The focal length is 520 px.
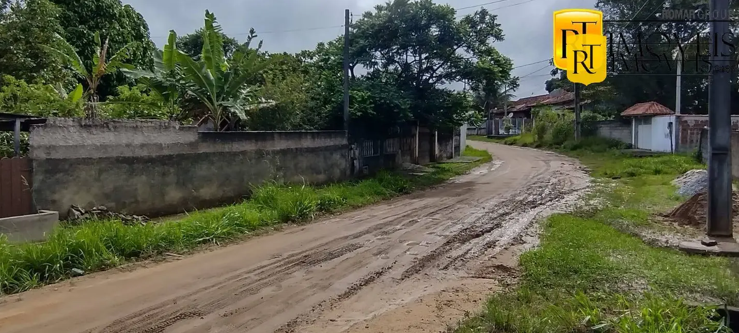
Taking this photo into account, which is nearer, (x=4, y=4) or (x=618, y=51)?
(x=618, y=51)

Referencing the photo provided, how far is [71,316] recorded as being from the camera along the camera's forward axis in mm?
5290

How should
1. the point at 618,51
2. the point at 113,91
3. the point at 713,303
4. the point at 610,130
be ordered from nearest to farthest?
the point at 713,303, the point at 618,51, the point at 113,91, the point at 610,130

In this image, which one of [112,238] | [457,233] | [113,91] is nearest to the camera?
[112,238]

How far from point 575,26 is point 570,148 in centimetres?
2149

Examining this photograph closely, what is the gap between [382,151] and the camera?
1838 centimetres

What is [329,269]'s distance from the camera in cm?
702

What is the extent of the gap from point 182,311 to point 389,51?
13.7 meters

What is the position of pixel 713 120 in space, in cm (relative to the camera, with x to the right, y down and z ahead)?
(551, -73, 838)

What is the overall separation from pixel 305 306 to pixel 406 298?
44.7 inches

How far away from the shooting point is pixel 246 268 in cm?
709

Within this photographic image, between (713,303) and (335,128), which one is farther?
(335,128)

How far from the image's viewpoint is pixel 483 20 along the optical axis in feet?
58.7

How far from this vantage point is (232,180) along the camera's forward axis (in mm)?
11756

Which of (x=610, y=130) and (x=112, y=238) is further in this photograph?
(x=610, y=130)

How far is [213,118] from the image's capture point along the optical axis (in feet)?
42.8

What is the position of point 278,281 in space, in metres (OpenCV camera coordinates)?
(-1.13, 1.42, 6.46)

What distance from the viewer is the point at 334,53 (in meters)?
17.5

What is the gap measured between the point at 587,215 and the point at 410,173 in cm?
849

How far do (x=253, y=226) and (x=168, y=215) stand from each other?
2.16 meters

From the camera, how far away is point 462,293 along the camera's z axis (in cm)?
594

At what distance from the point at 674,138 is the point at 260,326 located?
23.3 meters

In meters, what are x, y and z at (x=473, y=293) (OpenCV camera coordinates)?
(1.18, 1.45, 5.96)
